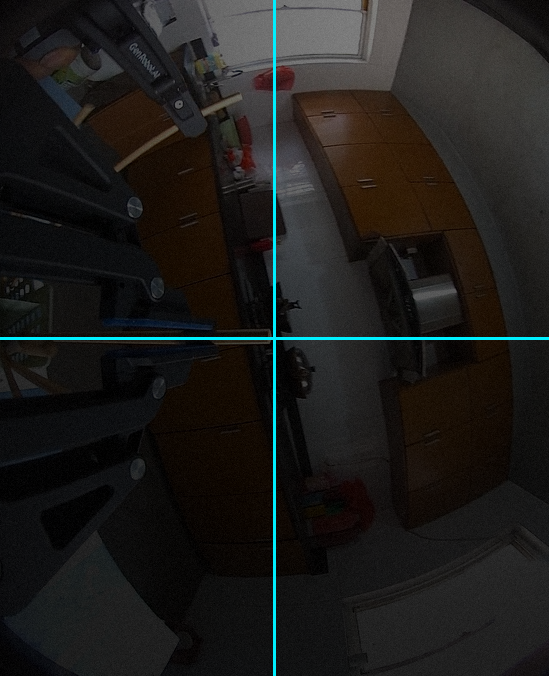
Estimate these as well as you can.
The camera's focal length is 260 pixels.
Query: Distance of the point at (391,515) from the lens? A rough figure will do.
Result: 1.6 m
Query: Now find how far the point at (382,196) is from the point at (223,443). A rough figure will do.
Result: 1.8 m
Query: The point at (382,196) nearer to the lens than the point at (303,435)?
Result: yes
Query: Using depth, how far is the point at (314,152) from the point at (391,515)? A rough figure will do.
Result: 2.9 m
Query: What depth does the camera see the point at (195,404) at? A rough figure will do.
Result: 1.3 m
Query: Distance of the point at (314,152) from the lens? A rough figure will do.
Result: 1.7 m
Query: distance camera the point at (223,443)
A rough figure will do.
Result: 1.2 m
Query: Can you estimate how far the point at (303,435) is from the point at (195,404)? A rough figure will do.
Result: 0.9 m
